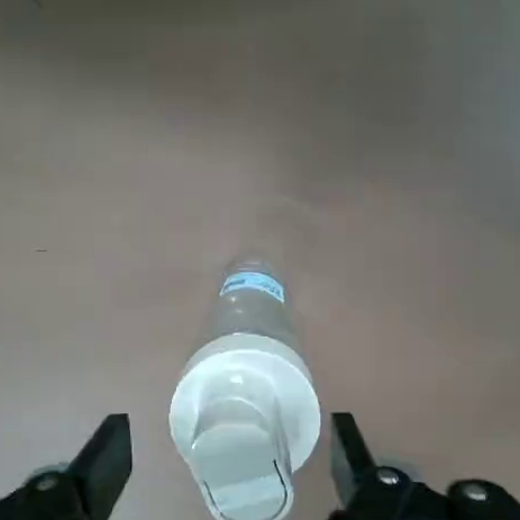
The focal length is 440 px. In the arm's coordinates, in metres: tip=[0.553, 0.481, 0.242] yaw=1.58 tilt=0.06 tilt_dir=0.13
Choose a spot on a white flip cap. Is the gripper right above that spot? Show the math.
White flip cap: at (244, 434)
Spot straight below the gripper: (233, 423)
Gap right in the image: about 0.005 m
Gap up in the image: about 0.008 m (measured in the arm's xy plane; from this camera angle, the point appears below the landing spot)
Image right, in the arm's axes = (cos(yaw), sin(yaw)) = (cos(1.58), sin(1.58)) = (-0.009, 1.000)
Image up, in the arm's axes = (-sin(yaw), cos(yaw)) = (-1.000, -0.009)
Move = gap right * image right + gap up * image up = 0.005 * (-0.009, 1.000) + 0.008 * (-1.000, -0.009) = (-0.008, 0.005) m
Target = tip + move = (0.553, 0.481) + (-0.008, 0.005) = (0.545, 0.486) m
Length of the move = sqrt((-0.008)^2 + 0.005^2) = 0.009 m
Lined up (within 0.02 m)? 0.009 < 0.02, so yes
